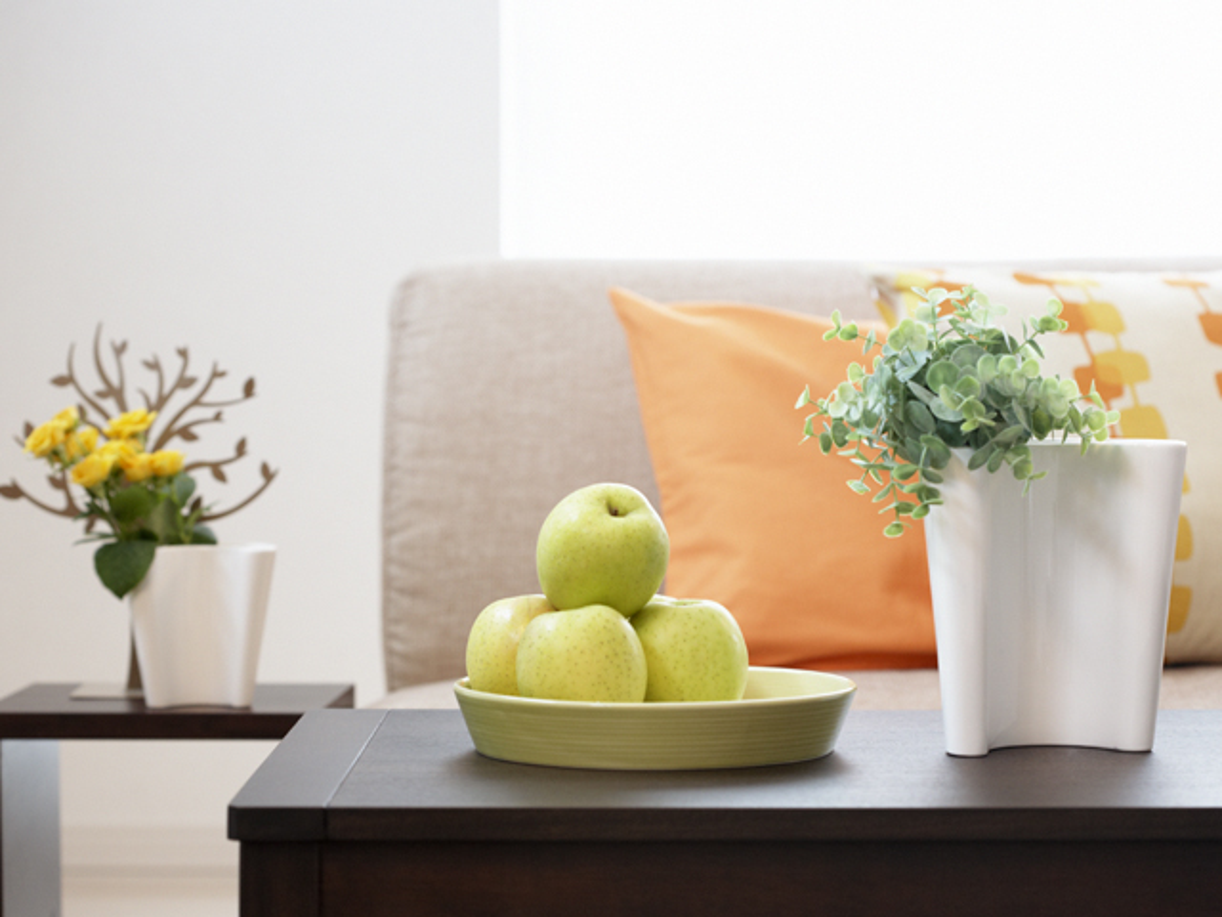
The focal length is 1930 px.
Prompt: Along its longest axis, how long is the orange cushion at pixel (772, 490)? Reply in plain English.
Response: Based on the photo, the length of the orange cushion at pixel (772, 490) is estimated at 0.45 m.

Prompt: Tell me the distance between the camera and the orange cushion at pixel (772, 490). Reply in plain English.
Response: The range from the camera to the orange cushion at pixel (772, 490) is 1.95 m.

Prompt: How far off is the green ceramic bowl at pixel (665, 728) from whoever took this picture? Reply in plain English.
Response: From the lens, the green ceramic bowl at pixel (665, 728) is about 1.16 m away.

Prompt: Does a 0.04 m opening suffice to grasp the green apple at pixel (602, 549) across its width? Return a boolean.
Response: false

Prompt: Would you mind estimating how wide the white ceramic vase at pixel (1056, 597) is? Reply in plain English.
Response: Side to side, the width of the white ceramic vase at pixel (1056, 597) is about 0.16 m.

Prompt: What would the green ceramic bowl at pixel (665, 728) measure tip to tip? Reply in plain English.
Response: In real life, the green ceramic bowl at pixel (665, 728) is about 0.23 m long.

